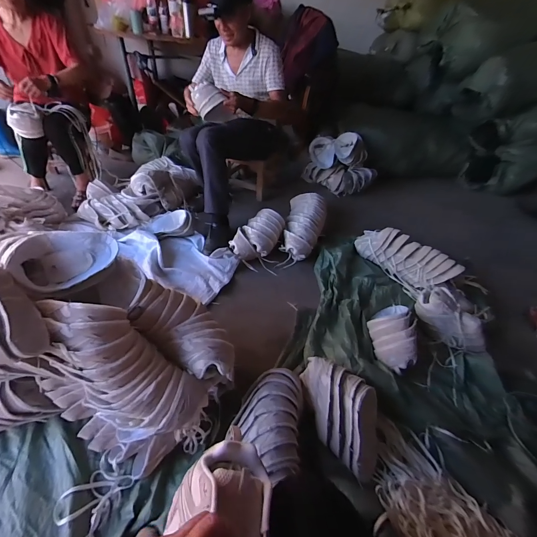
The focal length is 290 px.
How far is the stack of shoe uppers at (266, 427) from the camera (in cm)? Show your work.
Edge pixels: (281, 368), (273, 486)
Actual size ≈ 30.4 cm
Apparent size = sqrt((281 - 273)^2 + (486 - 368)^2) = 118 px
Depth = focal length * actual size / apparent size = 290 * 30.4 / 118 = 74.7 cm
